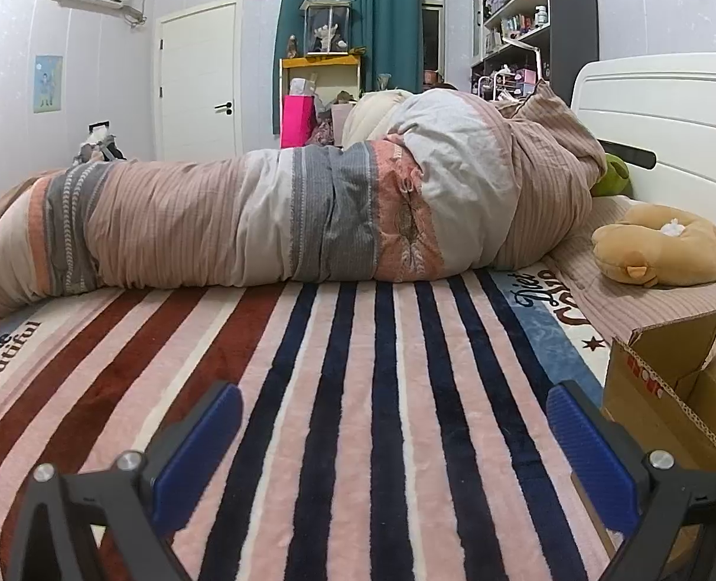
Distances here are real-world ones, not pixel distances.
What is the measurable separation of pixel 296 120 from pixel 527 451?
103.76 inches

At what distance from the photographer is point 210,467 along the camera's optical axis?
8.8 centimetres

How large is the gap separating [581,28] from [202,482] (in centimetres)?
182.7

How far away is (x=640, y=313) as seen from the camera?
411 millimetres

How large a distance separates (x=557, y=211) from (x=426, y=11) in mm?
2858

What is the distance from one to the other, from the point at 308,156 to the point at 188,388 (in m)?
0.46

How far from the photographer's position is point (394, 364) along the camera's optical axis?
47.1 cm

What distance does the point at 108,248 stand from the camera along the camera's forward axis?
1.878 feet

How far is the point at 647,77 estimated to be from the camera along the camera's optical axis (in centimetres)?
69.9

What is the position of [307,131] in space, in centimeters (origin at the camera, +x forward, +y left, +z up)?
(253.7, 40.3, 119.3)

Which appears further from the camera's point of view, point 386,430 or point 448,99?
point 448,99

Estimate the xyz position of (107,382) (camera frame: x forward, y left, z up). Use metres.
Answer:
(0.406, 0.353, -0.129)

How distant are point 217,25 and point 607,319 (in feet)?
11.61

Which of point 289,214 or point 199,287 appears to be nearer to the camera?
point 289,214

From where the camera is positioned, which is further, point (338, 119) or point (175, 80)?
point (175, 80)

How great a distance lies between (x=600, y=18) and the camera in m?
0.99

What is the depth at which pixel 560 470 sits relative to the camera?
0.29 meters

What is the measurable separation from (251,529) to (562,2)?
6.216 ft

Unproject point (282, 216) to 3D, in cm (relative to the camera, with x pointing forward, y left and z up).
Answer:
(59.5, 12.9, 12.4)

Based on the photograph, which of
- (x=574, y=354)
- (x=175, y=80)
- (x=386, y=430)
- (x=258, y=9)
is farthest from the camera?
(x=175, y=80)

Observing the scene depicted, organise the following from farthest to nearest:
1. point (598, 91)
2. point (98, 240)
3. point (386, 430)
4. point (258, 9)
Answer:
1. point (258, 9)
2. point (598, 91)
3. point (98, 240)
4. point (386, 430)

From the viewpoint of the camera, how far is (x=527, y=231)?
0.63 meters

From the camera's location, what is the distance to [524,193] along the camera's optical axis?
58.9 cm
